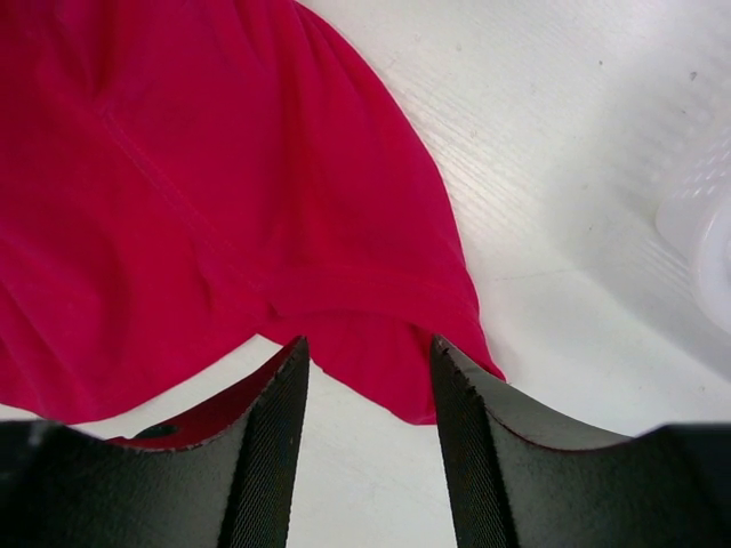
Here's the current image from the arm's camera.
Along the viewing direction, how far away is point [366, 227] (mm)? Its depth is about 252mm.
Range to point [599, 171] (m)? Around 0.271m.
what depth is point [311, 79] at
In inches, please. Around 9.0in.
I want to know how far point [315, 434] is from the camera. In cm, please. 31.8cm.
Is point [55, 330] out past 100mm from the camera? yep
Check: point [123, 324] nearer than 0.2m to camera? nope
